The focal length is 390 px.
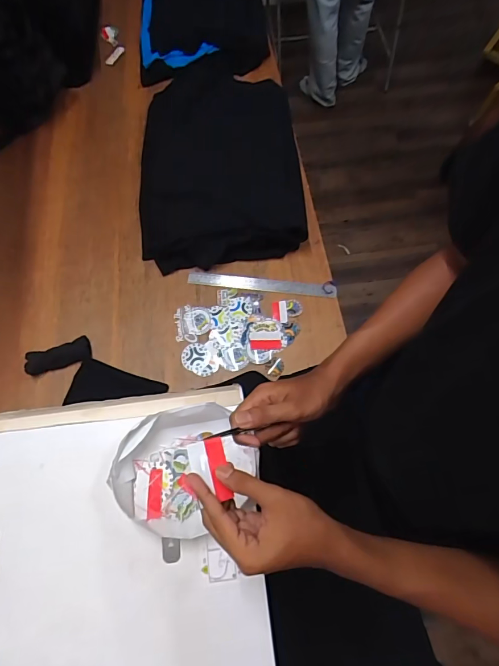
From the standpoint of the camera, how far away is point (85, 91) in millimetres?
1046

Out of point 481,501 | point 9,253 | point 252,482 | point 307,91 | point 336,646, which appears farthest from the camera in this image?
point 307,91

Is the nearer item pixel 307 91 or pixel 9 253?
pixel 9 253

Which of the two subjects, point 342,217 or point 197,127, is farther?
point 342,217

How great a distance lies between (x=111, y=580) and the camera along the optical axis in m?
0.53

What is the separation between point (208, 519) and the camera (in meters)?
0.38

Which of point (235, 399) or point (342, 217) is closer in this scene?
point (235, 399)

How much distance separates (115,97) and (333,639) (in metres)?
1.32

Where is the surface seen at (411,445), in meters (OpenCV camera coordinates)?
(0.235, 0.162, 0.567)

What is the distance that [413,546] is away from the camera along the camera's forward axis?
38.4 centimetres

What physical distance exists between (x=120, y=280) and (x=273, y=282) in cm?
34.5

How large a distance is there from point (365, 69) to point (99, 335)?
7.681 ft

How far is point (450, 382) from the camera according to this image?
57.5cm

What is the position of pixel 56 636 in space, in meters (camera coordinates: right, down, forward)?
(-0.243, 0.381, 0.507)

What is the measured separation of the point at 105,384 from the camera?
2.591 feet

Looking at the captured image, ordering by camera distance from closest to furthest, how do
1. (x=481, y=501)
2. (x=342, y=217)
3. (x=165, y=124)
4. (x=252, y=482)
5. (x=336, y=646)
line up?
1. (x=252, y=482)
2. (x=481, y=501)
3. (x=336, y=646)
4. (x=165, y=124)
5. (x=342, y=217)

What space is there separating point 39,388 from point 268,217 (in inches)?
23.43

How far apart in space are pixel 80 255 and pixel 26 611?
65.2 centimetres

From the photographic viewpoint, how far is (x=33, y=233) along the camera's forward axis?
876 mm

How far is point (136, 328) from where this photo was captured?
2.769ft

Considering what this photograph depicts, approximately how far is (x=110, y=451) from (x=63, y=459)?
0.224 feet

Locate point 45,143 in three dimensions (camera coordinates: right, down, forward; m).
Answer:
(-0.540, -0.503, 1.003)

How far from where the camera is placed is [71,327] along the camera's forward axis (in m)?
0.84
